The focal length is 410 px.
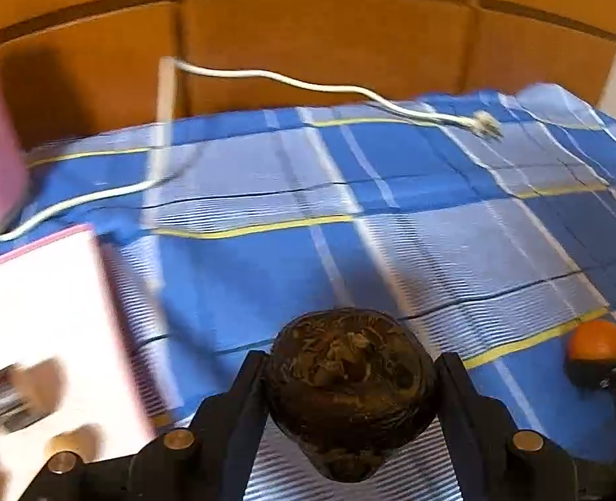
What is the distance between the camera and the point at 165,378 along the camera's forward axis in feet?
0.686

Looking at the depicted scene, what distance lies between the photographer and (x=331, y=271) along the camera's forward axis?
29.7 centimetres

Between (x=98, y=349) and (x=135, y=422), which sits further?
(x=98, y=349)

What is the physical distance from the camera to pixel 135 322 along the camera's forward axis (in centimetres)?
23.6

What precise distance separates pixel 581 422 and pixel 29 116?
24.43 inches

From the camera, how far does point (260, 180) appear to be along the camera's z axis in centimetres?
37.3

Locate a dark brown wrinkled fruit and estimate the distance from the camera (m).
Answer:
(352, 388), 0.095 m

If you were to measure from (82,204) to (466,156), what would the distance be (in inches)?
15.78

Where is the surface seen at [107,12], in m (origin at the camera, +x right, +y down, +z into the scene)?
(-0.230, -0.260, 0.360)

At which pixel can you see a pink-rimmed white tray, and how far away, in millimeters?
[23,295], 255 millimeters

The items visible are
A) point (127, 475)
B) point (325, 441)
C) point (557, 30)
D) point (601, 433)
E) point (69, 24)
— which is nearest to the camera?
point (127, 475)

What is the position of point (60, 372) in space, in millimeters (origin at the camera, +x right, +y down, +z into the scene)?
(-158, 75, 216)

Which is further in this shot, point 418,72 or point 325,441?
point 418,72

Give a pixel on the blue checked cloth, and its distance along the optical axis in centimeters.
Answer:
(422, 222), 34.1 centimeters

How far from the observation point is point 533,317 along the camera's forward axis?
0.268 m

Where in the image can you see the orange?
(595,340)

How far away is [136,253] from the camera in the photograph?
0.292 meters

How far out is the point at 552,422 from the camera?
8.01 inches

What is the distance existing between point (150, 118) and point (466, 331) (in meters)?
0.425

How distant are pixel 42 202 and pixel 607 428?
0.497m

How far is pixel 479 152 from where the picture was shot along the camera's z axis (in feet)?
1.439
